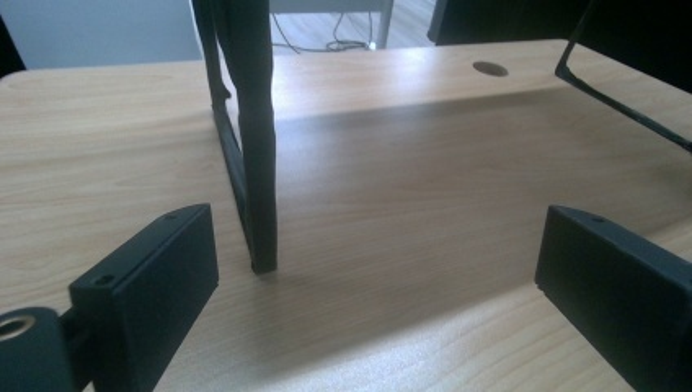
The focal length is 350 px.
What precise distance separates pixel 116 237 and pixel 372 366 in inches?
5.83

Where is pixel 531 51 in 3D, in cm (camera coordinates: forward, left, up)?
(49.3, -26.2, 20.2)

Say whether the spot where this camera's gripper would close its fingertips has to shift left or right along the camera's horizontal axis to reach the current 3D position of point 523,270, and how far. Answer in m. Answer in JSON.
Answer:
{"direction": "right", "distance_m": 0.090}

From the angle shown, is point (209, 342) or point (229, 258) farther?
point (229, 258)

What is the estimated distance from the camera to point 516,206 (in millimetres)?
239

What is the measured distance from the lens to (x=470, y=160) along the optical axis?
0.899ft

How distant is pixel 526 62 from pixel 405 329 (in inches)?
16.82

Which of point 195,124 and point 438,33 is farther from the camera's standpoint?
point 438,33

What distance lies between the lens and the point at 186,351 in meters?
0.15

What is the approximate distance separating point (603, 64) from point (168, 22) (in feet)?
5.41

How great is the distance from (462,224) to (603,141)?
0.20 m

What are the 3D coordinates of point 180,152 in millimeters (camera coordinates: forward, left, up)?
(247, 115, 30)

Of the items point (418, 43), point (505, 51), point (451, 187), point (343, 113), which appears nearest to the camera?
point (451, 187)

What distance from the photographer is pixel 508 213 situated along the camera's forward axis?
234mm

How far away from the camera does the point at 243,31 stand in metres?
0.09

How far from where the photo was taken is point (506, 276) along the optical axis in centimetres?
19.3

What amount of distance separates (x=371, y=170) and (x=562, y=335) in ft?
0.48

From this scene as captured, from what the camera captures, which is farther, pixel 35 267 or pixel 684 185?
pixel 684 185

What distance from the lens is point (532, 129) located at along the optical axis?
32.2 cm

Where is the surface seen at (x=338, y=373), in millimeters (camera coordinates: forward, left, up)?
(147, 2, -74)

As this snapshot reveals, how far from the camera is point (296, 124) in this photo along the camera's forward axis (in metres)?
0.29

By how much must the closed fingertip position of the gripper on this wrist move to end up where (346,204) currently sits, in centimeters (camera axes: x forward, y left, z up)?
(11.1, 0.9, 0.1)

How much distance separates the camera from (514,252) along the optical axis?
208mm

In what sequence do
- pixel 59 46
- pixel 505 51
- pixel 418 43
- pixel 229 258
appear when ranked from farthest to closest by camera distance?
pixel 418 43 → pixel 59 46 → pixel 505 51 → pixel 229 258

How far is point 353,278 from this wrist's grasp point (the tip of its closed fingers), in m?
0.08

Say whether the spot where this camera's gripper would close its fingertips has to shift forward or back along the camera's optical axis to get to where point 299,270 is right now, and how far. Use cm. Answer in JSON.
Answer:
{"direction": "forward", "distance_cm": 7.1}

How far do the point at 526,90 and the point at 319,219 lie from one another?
306 mm
